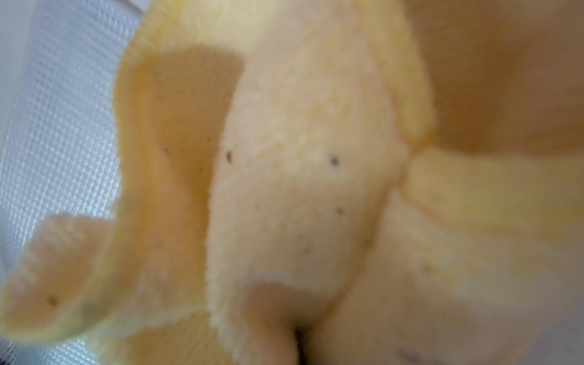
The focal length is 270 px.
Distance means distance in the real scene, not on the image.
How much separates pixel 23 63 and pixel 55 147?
3.8 centimetres

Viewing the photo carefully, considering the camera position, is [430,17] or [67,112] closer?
[430,17]

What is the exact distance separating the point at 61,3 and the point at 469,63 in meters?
0.15

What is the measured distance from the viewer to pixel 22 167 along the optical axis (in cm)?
12.6

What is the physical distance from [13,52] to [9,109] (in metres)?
0.03

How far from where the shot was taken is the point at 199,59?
0.07m

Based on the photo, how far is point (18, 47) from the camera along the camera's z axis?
11.1 cm

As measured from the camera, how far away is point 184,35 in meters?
0.07

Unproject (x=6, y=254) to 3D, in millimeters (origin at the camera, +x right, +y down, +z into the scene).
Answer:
(-168, 40, 147)

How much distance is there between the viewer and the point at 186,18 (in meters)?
0.07

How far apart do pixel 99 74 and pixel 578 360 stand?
182 mm

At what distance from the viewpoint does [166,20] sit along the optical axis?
7.2 cm

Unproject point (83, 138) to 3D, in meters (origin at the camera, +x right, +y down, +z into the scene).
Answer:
(-0.091, -0.018, 0.110)

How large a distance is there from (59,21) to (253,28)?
0.315 feet

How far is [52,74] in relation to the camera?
0.355 feet

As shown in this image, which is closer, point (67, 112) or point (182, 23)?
point (182, 23)

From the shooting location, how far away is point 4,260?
0.488 ft

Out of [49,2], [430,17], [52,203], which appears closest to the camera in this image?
[430,17]

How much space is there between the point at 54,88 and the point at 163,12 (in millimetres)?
78

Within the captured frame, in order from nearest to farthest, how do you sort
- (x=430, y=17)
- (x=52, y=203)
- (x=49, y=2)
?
(x=430, y=17)
(x=49, y=2)
(x=52, y=203)

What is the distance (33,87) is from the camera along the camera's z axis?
113 millimetres

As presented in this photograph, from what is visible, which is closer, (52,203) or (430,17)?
(430,17)

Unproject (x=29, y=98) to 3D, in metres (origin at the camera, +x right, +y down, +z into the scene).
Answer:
(-0.121, -0.036, 0.115)
